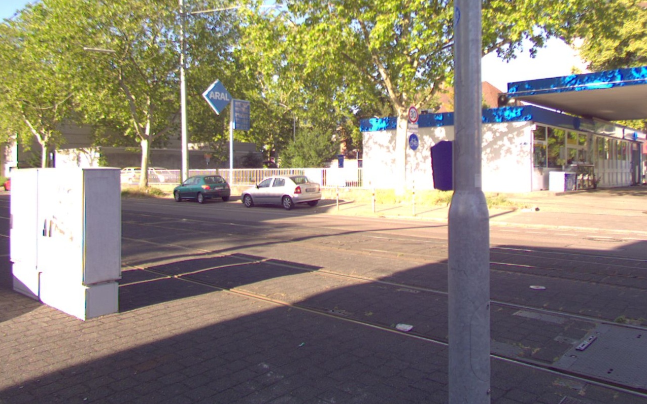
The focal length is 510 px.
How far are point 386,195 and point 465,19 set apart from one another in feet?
68.3

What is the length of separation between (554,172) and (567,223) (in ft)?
32.5

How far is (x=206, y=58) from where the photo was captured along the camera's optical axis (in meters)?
31.8

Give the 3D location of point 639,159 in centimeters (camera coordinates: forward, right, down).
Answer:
(4025, 2551, -332)

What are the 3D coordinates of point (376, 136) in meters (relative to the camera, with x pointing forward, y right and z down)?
(28.15, 2.99, -3.57)

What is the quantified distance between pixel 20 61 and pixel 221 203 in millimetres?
22845

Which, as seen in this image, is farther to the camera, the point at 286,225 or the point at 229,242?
the point at 286,225

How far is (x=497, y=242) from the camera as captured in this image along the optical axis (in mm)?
9700

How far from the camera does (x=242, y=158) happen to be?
56671 millimetres

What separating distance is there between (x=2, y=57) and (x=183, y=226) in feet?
115

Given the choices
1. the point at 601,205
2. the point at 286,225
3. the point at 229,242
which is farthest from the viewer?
the point at 601,205

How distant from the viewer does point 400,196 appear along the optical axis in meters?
21.3

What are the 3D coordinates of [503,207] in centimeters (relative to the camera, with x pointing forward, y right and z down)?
(1799, 641, 17)

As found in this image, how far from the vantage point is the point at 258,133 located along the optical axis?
5172 centimetres

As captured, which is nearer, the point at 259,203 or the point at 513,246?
the point at 513,246

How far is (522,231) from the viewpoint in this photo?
12.9 meters

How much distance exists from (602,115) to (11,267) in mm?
32387

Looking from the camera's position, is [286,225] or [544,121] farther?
[544,121]

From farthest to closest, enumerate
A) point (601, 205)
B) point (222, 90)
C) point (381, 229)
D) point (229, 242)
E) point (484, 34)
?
point (222, 90), point (601, 205), point (381, 229), point (229, 242), point (484, 34)

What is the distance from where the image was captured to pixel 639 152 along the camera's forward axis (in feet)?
132

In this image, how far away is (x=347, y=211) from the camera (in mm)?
20061

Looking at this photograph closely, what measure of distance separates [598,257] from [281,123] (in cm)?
6196

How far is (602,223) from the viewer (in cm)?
1420
